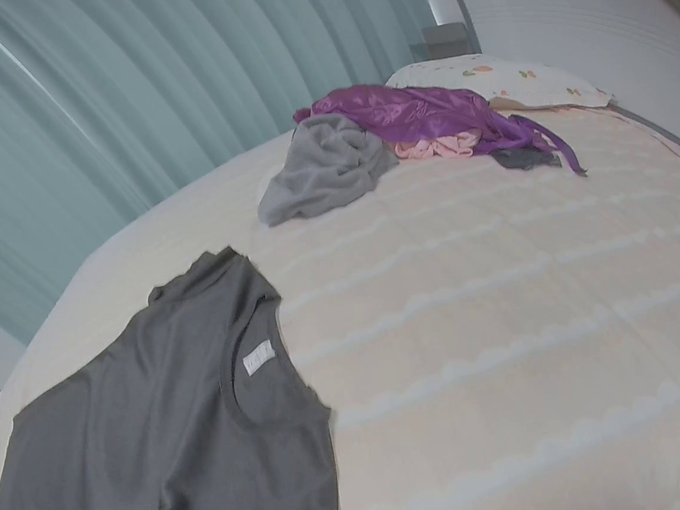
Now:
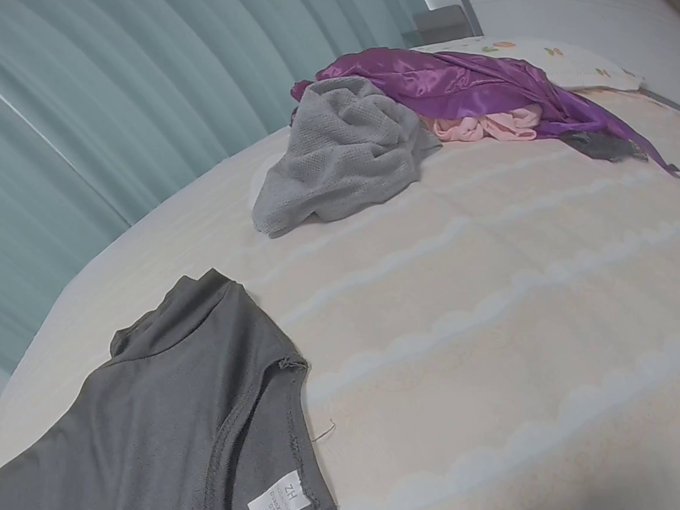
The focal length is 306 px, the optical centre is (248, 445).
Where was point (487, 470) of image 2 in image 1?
[362, 334]
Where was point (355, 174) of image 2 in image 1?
[325, 187]
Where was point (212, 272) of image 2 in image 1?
[228, 248]
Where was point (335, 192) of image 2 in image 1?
[311, 199]
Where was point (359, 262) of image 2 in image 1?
[319, 244]
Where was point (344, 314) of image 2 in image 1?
[305, 272]
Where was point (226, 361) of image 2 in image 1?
[235, 297]
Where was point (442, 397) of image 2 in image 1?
[346, 307]
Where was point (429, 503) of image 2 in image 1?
[332, 349]
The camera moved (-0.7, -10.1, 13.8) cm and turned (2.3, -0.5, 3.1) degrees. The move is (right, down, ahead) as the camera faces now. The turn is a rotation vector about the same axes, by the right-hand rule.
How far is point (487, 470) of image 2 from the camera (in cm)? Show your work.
Same point in image 1: (362, 334)
Lens distortion: too large to triangulate
Depth by eye ≈ 10.9 cm
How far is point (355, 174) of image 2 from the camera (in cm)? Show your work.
Same point in image 1: (325, 187)
Lens distortion: too large to triangulate
Depth by eye ≈ 20.8 cm
